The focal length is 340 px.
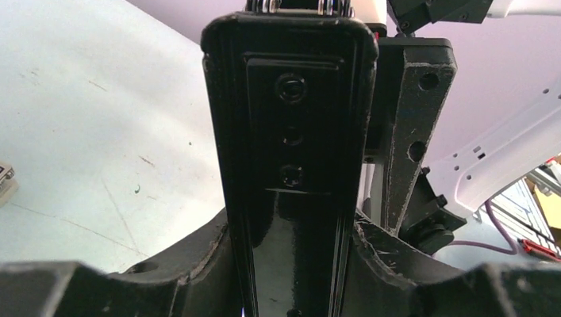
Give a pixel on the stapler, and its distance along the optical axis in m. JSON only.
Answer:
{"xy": [290, 167], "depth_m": 0.081}

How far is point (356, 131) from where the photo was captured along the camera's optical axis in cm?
7.4

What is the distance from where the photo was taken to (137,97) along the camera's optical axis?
497 millimetres

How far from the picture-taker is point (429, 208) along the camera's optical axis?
0.399m

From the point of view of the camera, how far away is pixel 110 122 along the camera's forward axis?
1.459 feet

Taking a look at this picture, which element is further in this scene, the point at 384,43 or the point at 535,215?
the point at 535,215

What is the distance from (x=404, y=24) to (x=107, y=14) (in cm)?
56.7

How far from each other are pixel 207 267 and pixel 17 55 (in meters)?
0.517

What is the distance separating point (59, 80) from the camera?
1.484 feet

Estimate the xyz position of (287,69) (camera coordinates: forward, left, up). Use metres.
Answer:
(0.069, -0.002, 0.018)

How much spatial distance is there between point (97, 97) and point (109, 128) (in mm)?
58

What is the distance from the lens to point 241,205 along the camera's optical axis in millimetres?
90

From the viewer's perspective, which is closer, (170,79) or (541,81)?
(170,79)

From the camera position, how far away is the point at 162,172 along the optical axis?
1.409ft

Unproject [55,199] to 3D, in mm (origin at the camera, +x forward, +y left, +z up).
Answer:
(347, 224, -41)

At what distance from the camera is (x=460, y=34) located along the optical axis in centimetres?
59.2

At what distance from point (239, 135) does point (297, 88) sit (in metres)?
0.017
